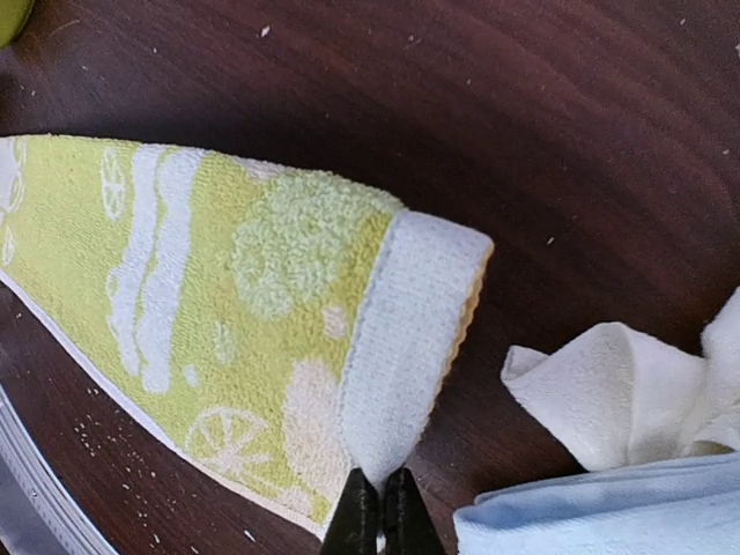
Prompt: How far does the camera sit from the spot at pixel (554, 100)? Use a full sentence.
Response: The estimated depth of the spot at pixel (554, 100) from the camera is 13.0 cm.

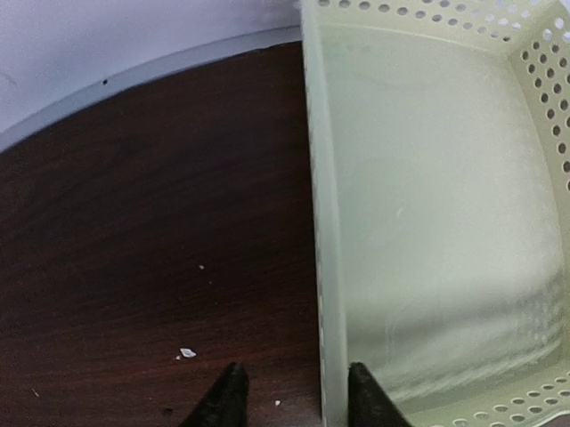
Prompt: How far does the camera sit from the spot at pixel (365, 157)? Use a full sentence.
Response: The estimated depth of the spot at pixel (365, 157) from the camera is 17.9 cm.

